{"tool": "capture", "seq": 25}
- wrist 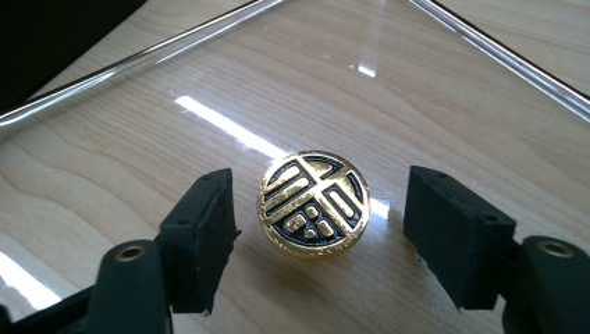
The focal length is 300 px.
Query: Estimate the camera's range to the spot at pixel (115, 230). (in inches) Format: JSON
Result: {"value_in": 4.7}
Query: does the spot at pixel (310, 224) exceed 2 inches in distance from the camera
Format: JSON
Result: {"value": true}
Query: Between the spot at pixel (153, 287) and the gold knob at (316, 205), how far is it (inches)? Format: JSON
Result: {"value_in": 2.3}
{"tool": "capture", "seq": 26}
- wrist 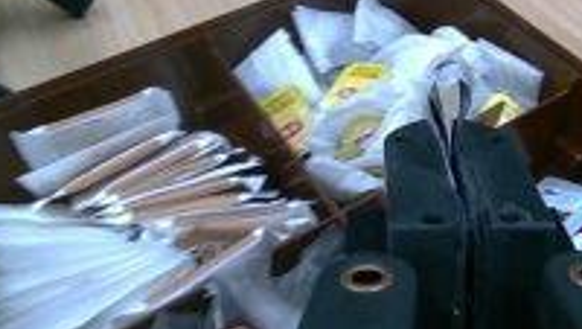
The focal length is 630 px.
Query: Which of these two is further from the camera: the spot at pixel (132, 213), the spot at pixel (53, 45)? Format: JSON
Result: {"value": "spot at pixel (53, 45)"}
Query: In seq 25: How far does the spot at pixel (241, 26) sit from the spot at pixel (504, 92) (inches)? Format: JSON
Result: {"value_in": 5.5}
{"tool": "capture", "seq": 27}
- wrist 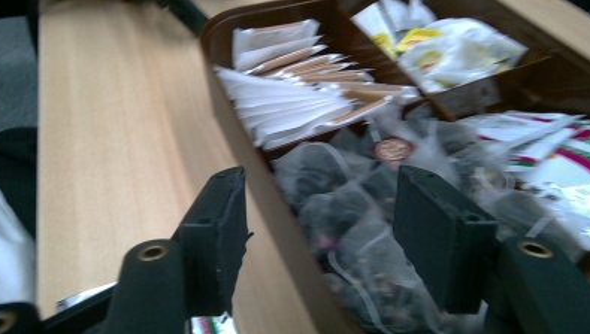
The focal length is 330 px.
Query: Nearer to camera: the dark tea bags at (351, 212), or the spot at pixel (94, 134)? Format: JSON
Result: {"value": "dark tea bags at (351, 212)"}
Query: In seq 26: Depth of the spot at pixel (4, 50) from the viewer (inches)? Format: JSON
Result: {"value_in": 16.3}
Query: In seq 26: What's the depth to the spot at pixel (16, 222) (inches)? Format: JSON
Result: {"value_in": 10.5}
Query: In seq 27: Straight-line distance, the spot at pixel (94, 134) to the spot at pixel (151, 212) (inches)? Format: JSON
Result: {"value_in": 3.4}
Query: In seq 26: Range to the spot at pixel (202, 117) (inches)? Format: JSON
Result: {"value_in": 13.0}
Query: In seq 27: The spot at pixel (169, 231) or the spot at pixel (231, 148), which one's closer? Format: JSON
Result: {"value": "spot at pixel (169, 231)"}
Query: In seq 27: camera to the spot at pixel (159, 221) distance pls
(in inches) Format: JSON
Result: {"value_in": 8.1}
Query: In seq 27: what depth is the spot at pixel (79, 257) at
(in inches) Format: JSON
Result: {"value_in": 7.5}
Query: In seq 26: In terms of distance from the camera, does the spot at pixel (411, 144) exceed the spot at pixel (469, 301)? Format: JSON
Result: {"value": true}
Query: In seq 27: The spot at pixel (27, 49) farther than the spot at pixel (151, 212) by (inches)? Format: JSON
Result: {"value_in": 40.3}
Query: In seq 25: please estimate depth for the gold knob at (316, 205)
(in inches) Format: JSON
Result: {"value_in": 4.0}
